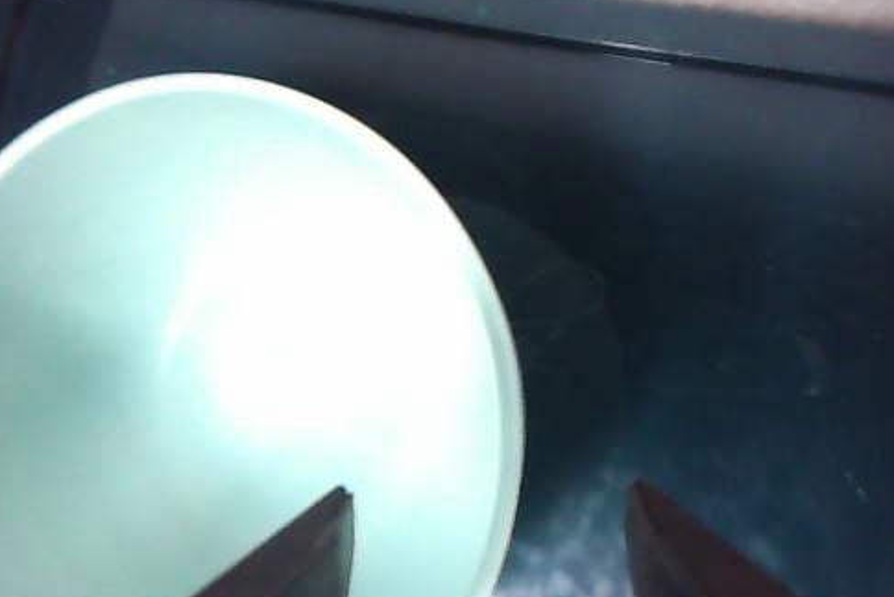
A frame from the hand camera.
In the wrist view, how should the gripper be shifted to sit in line with the dark tray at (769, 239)? I need it in millimetres. Roughly is fine. Positive means left and down. Answer: (-56, -25)
remaining fingertip advance to the pale green bowl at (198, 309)? I need it in millimetres. Roughly is fine. Answer: 72
Is the target, the pale green bowl, left or right of where the fingers are? Answer: left
Quick check: fingertips to the dark tray, along the approach axis, how far? I need it in millimetres. Roughly is fine. Answer: 58
